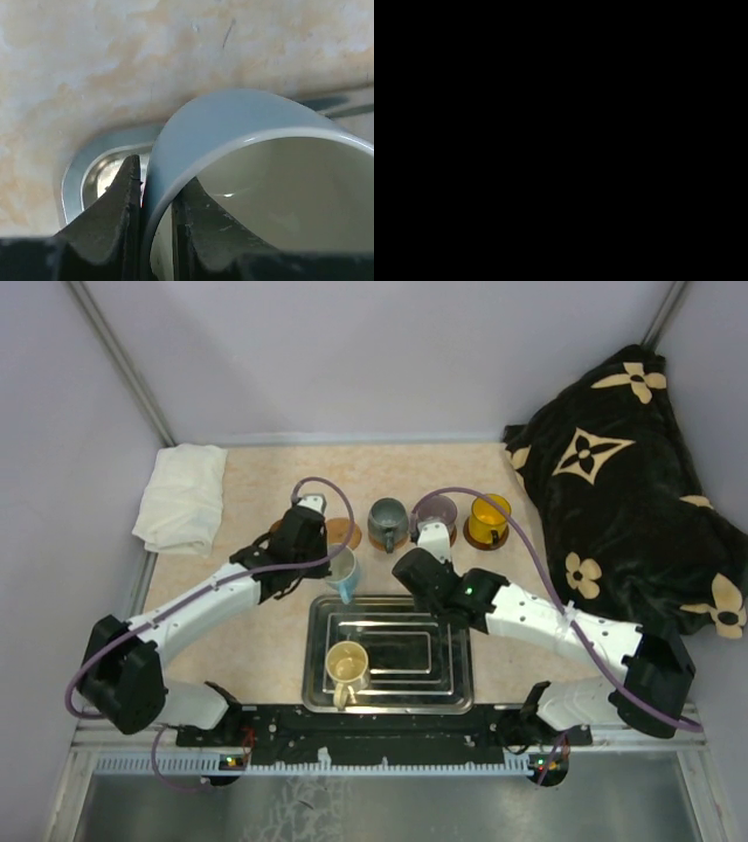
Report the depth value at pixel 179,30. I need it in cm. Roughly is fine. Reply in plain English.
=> 24cm.
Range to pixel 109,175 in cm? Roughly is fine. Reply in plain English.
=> 24cm or so.
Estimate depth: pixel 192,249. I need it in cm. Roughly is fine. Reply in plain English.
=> The camera is 7cm from pixel 192,249.
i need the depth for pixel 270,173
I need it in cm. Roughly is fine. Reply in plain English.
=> About 19cm from the camera.
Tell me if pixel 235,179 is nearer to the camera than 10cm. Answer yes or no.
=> No
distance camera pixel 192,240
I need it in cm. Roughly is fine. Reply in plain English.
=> The depth is 8cm.
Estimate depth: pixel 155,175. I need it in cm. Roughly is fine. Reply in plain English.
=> It's about 12cm away.
